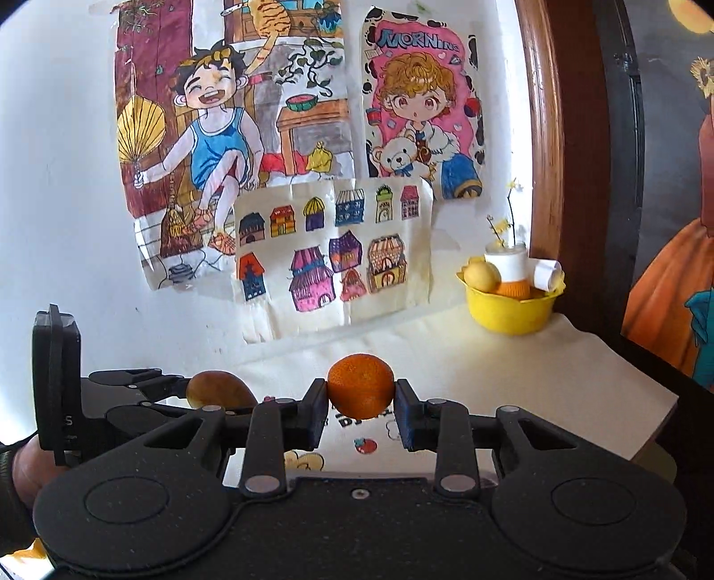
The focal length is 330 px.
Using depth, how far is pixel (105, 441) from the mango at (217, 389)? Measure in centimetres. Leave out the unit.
11.0

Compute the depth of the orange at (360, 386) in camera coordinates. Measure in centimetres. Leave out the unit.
13.2

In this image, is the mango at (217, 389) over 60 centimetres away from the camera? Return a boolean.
false

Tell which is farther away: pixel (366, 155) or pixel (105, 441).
pixel (366, 155)

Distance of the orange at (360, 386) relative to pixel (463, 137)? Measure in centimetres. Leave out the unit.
59.1

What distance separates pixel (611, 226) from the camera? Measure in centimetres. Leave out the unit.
61.2

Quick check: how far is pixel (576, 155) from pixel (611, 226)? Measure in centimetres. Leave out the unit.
22.6

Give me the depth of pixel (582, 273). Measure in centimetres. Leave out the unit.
63.9

